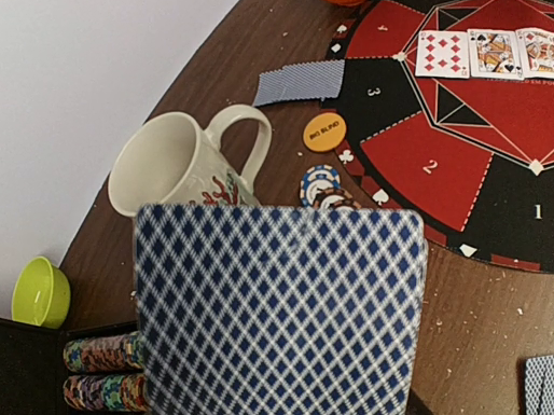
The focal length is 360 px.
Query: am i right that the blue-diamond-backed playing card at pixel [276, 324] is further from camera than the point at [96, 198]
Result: no
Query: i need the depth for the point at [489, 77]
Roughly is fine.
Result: 33 cm
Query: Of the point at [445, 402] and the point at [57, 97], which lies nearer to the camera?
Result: the point at [445, 402]
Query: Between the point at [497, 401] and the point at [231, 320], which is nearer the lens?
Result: the point at [231, 320]
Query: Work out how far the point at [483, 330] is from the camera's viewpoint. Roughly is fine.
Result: 24 cm
